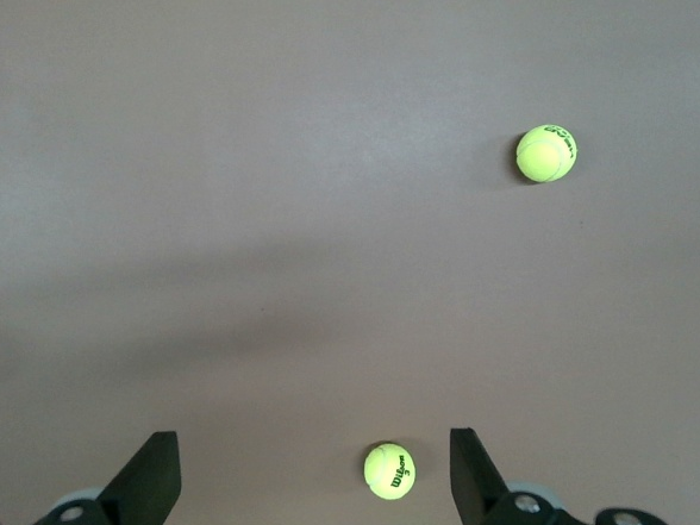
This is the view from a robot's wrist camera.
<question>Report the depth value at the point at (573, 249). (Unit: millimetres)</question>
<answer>613mm</answer>
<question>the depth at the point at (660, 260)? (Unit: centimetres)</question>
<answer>62.1cm</answer>
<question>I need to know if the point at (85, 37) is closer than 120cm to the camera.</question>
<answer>yes</answer>
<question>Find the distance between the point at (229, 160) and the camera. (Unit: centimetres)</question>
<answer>56.7cm</answer>
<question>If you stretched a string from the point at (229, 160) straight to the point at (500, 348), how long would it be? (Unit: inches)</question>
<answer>17.1in</answer>
